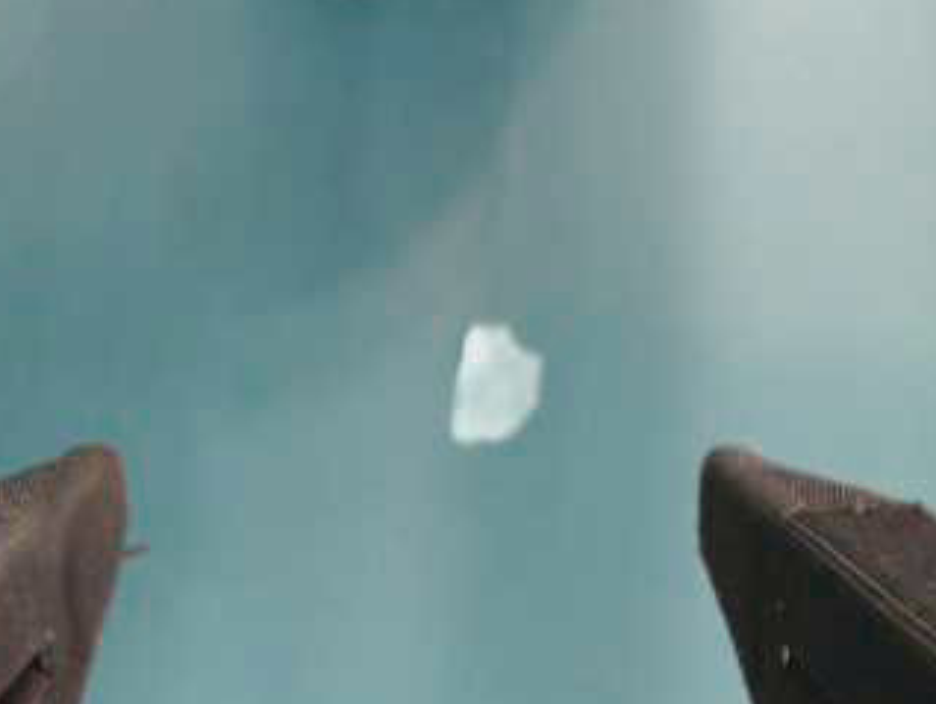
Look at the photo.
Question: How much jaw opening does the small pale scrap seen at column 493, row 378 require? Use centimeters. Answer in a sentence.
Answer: The small pale scrap seen at column 493, row 378 measures 1.3 centimeters across.

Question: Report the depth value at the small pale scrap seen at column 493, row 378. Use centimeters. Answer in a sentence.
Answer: From where the picture was taken, the small pale scrap seen at column 493, row 378 is about 27.5 centimeters away.

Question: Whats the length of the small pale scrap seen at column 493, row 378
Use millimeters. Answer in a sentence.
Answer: The estimated length of the small pale scrap seen at column 493, row 378 is 18 millimeters.

